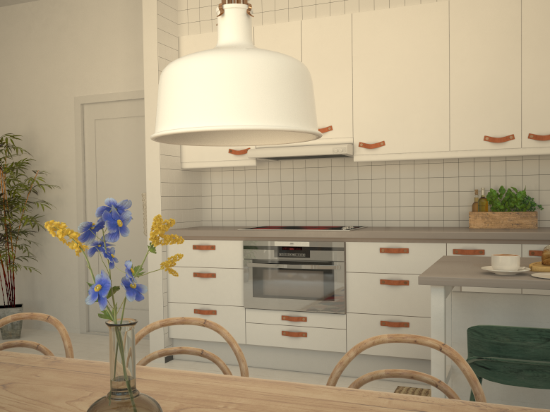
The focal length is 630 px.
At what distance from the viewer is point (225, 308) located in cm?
420

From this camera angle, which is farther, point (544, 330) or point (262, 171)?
point (262, 171)

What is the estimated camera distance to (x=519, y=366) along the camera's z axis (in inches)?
74.4

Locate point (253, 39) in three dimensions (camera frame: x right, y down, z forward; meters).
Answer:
(-0.15, -1.15, 4.34)

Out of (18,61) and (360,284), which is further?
(18,61)

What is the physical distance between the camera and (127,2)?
5087 millimetres

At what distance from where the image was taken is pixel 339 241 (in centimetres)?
392

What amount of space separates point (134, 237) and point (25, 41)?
6.66 ft

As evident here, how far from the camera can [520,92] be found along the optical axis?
3.75 meters

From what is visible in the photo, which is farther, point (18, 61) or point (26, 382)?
point (18, 61)

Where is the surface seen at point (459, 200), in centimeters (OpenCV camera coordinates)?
(122, -4, 419)

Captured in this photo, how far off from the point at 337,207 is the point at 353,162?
333 millimetres

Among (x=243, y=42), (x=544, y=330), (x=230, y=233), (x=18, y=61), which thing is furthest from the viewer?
(x=18, y=61)

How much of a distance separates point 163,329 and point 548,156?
2.77m

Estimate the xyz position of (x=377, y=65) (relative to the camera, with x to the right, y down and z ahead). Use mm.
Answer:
(649, -895, 4039)

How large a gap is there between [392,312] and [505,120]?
1.32 meters

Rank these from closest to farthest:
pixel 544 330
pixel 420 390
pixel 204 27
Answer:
pixel 544 330 < pixel 420 390 < pixel 204 27

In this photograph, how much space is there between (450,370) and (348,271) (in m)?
1.47

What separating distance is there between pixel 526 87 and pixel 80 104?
348 cm

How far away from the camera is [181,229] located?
4.36 m

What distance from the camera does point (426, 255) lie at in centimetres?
373

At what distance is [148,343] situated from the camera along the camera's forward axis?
4.93m

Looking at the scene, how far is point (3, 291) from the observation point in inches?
221
